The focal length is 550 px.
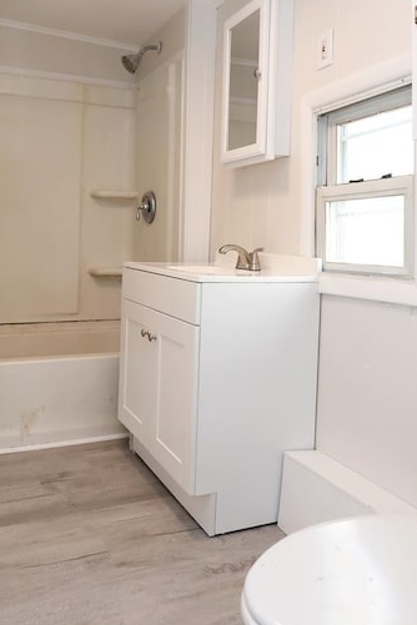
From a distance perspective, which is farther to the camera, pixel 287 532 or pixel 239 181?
pixel 239 181

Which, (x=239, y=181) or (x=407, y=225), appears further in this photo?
(x=239, y=181)

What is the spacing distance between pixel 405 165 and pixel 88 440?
6.08 feet

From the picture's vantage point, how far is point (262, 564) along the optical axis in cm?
104

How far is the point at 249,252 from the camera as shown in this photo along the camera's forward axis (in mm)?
2214

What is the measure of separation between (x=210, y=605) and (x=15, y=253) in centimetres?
223

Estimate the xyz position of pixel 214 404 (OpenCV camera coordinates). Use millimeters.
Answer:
(15, 276, 1789)

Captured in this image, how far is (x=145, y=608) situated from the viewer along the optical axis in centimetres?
153

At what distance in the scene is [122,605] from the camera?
154 cm

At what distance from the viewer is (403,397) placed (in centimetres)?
161

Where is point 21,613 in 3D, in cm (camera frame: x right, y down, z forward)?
(-47, 74, 149)

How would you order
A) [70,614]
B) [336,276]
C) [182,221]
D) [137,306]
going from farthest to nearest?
1. [182,221]
2. [137,306]
3. [336,276]
4. [70,614]

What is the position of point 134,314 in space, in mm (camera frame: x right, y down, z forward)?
(-306, -1, 2274)

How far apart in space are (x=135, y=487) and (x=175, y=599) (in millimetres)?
677

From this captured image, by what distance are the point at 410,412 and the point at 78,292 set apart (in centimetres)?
223

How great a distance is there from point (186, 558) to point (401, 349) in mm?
878

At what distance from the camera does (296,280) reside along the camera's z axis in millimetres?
1852

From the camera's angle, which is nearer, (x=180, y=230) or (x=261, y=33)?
(x=261, y=33)

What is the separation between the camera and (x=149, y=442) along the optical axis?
7.02ft

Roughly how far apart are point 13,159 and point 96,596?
236cm

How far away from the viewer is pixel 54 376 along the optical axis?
255cm

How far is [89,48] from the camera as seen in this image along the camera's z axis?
3.10 m

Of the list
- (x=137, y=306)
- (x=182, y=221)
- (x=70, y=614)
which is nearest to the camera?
(x=70, y=614)
